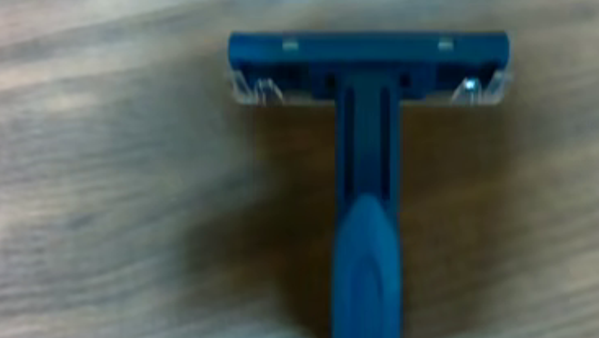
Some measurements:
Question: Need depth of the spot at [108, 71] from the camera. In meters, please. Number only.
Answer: 0.094

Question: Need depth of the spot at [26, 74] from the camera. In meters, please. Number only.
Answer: 0.096

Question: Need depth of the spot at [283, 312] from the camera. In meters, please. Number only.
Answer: 0.102

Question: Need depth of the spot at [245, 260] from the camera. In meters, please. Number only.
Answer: 0.100

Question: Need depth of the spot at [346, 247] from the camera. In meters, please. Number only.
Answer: 0.080

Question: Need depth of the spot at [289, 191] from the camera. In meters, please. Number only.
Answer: 0.096

